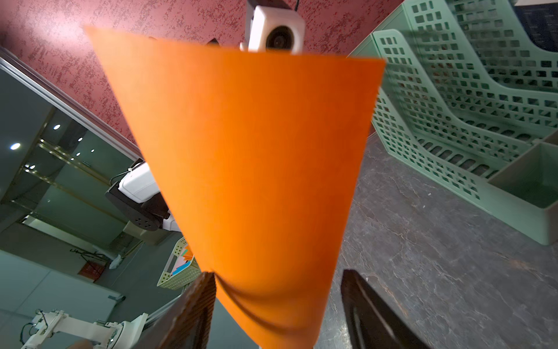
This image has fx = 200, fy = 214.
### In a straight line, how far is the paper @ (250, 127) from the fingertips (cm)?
roughly 7.5 centimetres

